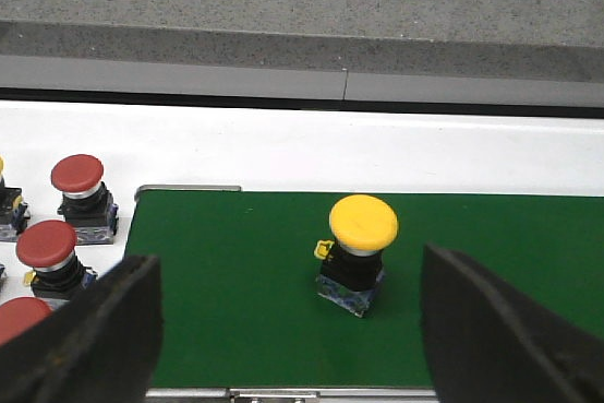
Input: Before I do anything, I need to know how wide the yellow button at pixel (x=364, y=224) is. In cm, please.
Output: about 4 cm
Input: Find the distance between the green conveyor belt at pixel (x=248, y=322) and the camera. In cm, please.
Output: about 33 cm
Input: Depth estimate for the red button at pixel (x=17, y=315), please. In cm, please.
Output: about 33 cm
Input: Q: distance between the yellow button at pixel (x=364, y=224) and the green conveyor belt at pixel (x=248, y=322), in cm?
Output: about 10 cm
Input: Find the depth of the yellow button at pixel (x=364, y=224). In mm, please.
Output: about 301 mm
